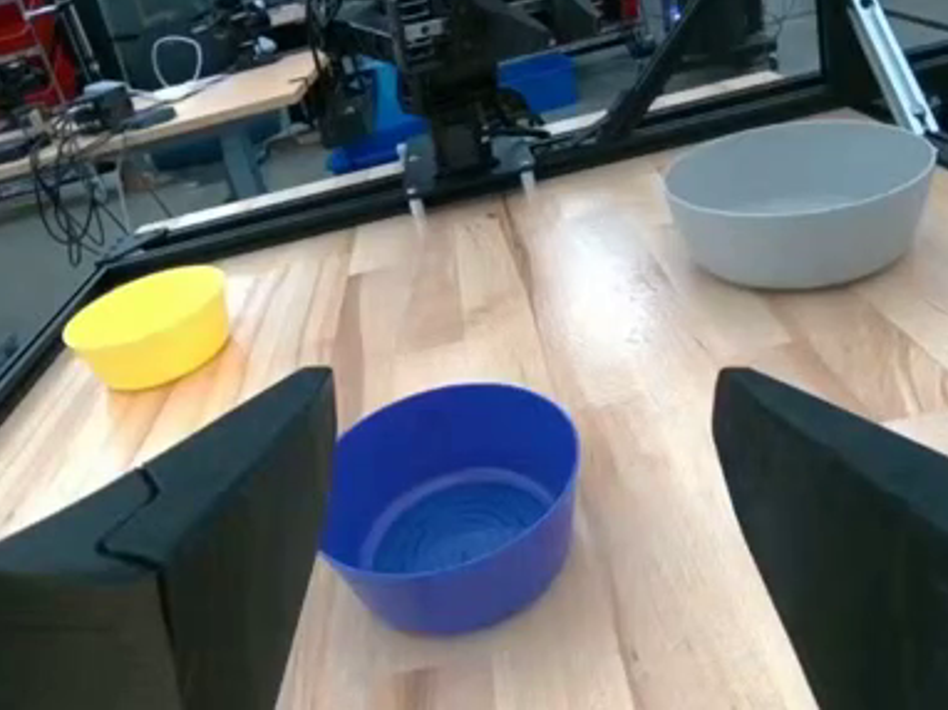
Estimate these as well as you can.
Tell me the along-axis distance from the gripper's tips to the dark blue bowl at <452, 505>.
0.220 meters
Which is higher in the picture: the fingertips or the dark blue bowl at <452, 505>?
the fingertips
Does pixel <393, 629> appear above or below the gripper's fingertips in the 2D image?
below
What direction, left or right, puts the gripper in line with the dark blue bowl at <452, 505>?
left
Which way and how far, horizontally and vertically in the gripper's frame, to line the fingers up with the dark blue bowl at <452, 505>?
left 0.014 meters, down 0.177 meters
